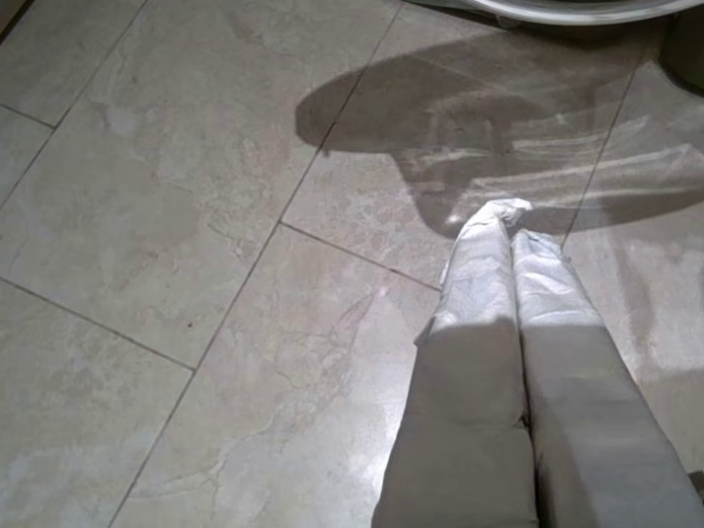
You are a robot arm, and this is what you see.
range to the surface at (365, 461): 71.2 cm
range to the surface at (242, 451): 73.8 cm
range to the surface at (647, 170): 76.7 cm
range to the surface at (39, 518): 75.2 cm
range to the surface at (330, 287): 78.3 cm
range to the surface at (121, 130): 89.5 cm
